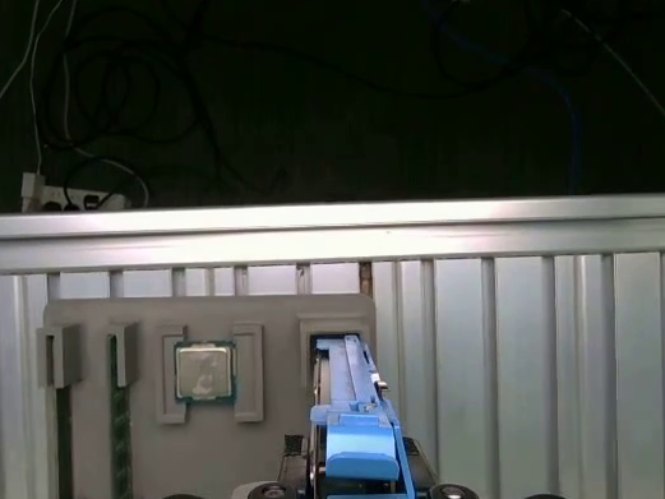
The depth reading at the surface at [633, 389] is 33.3 centimetres.
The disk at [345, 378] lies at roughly 18.1 centimetres from the camera.
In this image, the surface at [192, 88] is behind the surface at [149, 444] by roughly 85.4 centimetres.
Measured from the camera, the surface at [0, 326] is 31.5 centimetres away.
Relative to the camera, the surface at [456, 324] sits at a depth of 32.9 centimetres.
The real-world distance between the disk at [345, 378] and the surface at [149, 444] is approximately 18.9 centimetres.
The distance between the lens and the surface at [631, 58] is 120.3 centimetres.
